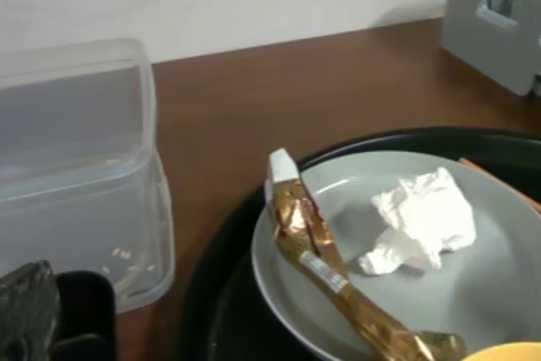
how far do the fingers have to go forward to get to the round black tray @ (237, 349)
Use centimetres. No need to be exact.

12 centimetres.

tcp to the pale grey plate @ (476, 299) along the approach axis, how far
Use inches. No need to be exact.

6 inches.

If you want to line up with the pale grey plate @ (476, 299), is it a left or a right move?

Right.

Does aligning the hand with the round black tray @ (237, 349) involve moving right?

No.

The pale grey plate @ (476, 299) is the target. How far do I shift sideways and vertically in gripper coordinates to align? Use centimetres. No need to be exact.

10 centimetres right, 16 centimetres down.

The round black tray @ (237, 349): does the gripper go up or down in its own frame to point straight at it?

Down.

